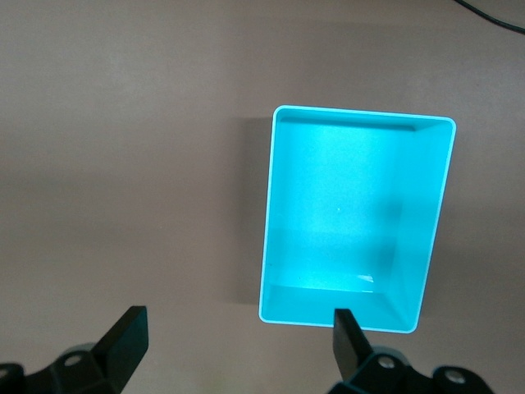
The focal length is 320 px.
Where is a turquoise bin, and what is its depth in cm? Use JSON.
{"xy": [358, 176], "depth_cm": 52.8}
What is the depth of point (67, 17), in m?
0.487
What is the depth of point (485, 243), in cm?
54.6
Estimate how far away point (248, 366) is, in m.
0.618
